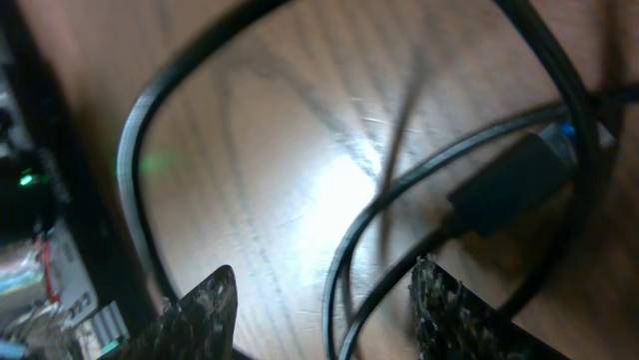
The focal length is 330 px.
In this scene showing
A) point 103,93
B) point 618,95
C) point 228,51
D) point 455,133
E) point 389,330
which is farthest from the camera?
point 103,93

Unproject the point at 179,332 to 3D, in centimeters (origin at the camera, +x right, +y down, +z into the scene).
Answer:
(-2.6, 2.9, 6.0)

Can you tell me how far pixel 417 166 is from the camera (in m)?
0.109

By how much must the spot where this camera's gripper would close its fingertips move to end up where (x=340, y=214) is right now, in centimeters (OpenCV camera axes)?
(1.0, -2.1, 3.5)

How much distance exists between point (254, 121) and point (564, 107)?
0.368 feet

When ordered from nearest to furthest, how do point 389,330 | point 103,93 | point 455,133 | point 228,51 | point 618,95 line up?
point 618,95 → point 455,133 → point 389,330 → point 228,51 → point 103,93

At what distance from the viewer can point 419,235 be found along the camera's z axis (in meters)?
0.113

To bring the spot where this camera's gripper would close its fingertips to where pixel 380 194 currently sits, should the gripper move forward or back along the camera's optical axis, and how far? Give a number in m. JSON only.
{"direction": "forward", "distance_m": 0.024}

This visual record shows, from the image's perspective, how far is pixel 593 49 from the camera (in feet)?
0.264

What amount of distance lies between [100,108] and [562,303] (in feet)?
0.884

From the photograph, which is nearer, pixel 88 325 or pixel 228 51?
pixel 228 51

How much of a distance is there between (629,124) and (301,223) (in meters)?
0.109

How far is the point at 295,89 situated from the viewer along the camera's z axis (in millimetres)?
131

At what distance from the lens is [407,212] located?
0.114m

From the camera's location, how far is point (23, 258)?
23.0 centimetres

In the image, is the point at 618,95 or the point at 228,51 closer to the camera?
the point at 618,95

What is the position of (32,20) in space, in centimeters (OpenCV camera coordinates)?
(-22.7, -12.6, 25.7)

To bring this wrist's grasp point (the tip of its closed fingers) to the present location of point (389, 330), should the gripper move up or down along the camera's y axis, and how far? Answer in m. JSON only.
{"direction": "down", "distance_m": 0.024}

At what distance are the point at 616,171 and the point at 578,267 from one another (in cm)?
2.8

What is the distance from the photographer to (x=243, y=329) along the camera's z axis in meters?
0.175

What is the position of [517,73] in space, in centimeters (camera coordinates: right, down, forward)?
(5.6, -2.9, 9.0)

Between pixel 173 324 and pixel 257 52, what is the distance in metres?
0.113

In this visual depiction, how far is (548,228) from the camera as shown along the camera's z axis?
0.302 ft

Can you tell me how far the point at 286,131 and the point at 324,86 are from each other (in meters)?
0.026

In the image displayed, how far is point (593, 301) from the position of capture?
0.292 ft

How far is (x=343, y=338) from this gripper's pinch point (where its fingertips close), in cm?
5.7

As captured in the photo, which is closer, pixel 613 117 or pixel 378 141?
pixel 613 117
